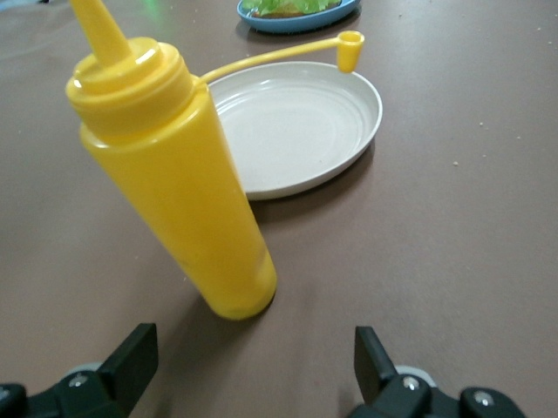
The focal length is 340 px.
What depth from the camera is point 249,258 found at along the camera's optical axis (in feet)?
0.563

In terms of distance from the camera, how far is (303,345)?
18.7 cm

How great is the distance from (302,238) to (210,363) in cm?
9.8

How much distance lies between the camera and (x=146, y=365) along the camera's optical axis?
139 mm

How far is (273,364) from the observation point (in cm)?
18.3

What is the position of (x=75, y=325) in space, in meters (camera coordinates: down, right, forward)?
(0.075, -0.135, 0.218)

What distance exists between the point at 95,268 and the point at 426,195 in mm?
249

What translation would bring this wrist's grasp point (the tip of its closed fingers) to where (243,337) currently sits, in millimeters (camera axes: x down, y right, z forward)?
(14, -11, 32)

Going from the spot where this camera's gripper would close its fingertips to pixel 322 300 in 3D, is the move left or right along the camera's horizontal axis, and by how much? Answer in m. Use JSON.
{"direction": "right", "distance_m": 0.036}

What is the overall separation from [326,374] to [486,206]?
0.514ft

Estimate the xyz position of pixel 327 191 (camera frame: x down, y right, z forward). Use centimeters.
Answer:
(-1.5, 3.6, 26.3)

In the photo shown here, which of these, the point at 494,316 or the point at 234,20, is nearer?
the point at 494,316

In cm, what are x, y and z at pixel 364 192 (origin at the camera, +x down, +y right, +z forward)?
(-1.3, 6.3, 25.6)

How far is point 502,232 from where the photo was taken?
215mm

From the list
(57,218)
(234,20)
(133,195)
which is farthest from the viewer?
(234,20)

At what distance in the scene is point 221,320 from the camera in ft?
0.671

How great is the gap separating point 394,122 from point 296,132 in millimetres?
91

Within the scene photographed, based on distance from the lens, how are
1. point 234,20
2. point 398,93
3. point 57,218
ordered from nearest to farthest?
point 57,218 < point 398,93 < point 234,20

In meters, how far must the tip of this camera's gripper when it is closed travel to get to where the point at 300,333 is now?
0.037

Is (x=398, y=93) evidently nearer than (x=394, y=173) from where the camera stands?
No

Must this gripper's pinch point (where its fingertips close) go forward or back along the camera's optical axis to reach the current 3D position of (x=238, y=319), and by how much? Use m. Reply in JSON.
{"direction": "forward", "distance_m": 0.035}

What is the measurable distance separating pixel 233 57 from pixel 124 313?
1.216 feet

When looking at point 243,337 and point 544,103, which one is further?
point 544,103

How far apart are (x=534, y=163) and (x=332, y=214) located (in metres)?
0.157

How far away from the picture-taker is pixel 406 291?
19.9 cm

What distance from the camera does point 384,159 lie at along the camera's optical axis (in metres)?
0.277

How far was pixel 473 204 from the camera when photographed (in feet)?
0.766
